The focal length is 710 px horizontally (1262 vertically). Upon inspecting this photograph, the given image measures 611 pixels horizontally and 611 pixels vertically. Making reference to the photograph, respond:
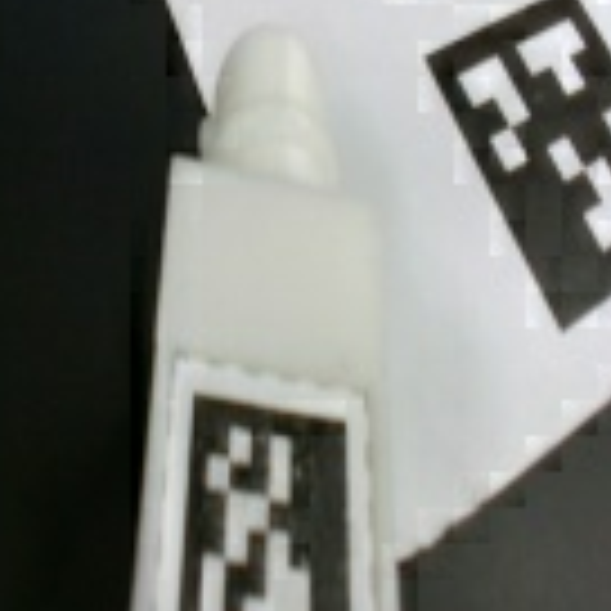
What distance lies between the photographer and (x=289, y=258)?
0.320 ft

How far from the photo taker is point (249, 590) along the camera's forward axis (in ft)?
0.256

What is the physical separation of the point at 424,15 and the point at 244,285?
91 millimetres

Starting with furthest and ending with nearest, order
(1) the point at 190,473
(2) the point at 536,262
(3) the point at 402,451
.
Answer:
1. (2) the point at 536,262
2. (3) the point at 402,451
3. (1) the point at 190,473

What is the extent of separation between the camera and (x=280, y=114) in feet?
0.376

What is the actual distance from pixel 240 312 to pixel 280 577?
0.022m

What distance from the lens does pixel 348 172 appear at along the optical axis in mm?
146

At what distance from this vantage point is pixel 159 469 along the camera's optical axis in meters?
0.082

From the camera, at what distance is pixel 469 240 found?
14.5 cm

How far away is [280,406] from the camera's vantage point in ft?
0.289

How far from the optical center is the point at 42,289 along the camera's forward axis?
0.123 metres

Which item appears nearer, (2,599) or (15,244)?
(2,599)

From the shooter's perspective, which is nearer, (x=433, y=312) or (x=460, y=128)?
(x=433, y=312)

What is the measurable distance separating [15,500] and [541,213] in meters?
0.108

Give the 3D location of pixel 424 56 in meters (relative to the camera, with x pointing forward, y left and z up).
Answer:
(0.164, -0.027, 0.032)

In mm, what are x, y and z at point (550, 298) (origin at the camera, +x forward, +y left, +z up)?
(144, -49, 1)

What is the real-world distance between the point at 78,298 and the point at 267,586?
60mm

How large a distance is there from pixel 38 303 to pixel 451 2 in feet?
0.343

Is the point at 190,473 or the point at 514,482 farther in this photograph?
the point at 514,482

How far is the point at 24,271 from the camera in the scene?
12.3 cm

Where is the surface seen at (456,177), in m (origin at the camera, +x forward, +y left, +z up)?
(0.152, -0.032, 0.015)

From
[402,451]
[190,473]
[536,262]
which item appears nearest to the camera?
[190,473]

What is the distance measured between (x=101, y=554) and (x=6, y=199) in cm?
4.5
